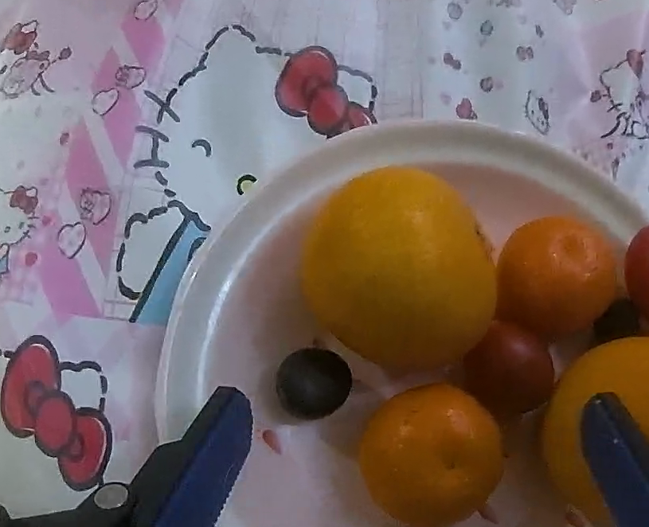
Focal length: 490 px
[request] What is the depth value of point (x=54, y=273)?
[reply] Approx. 15.2 cm.
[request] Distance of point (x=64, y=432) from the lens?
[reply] Approx. 13.3 cm.
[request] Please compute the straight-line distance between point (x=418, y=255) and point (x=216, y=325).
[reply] Approx. 6.7 cm.
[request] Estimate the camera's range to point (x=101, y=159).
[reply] Approx. 16.8 cm.
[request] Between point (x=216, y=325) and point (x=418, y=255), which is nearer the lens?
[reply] Point (x=418, y=255).
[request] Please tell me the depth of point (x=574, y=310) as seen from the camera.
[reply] Approx. 14.5 cm.
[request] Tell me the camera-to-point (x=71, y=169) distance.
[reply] Approx. 16.5 cm.
